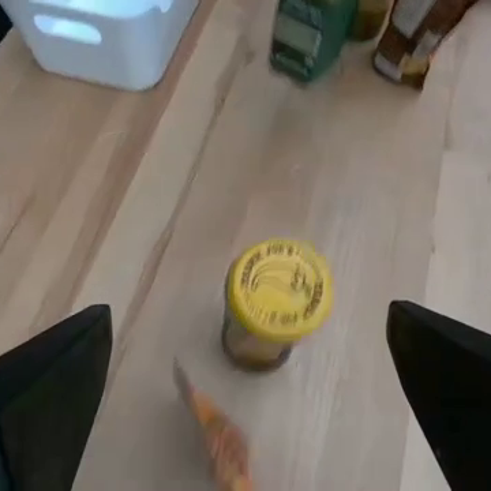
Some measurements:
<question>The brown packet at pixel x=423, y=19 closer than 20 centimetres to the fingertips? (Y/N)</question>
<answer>N.</answer>
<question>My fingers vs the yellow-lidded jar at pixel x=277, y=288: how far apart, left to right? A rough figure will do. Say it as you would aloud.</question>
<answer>Right: two centimetres.</answer>
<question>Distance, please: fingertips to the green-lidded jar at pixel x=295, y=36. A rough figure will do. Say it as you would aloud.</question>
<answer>Twenty-five centimetres.</answer>
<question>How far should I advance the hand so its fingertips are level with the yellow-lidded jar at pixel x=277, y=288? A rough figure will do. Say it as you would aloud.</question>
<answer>Nine centimetres.</answer>
